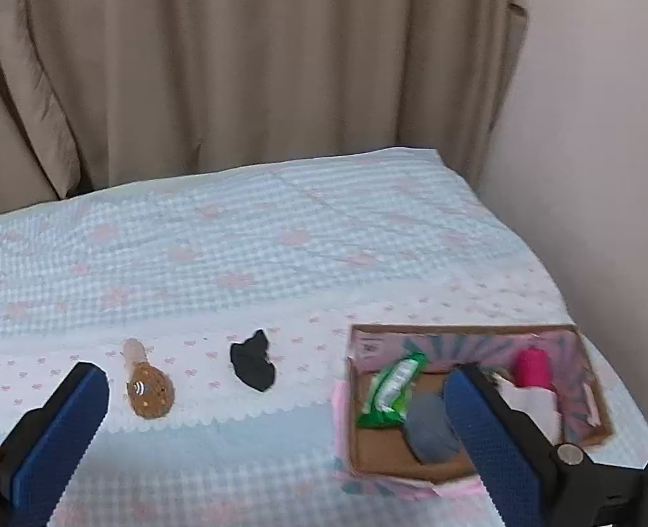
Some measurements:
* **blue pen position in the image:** not in frame
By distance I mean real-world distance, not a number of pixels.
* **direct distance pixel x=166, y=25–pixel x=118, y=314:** 21.9 in
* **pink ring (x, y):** pink ring not found
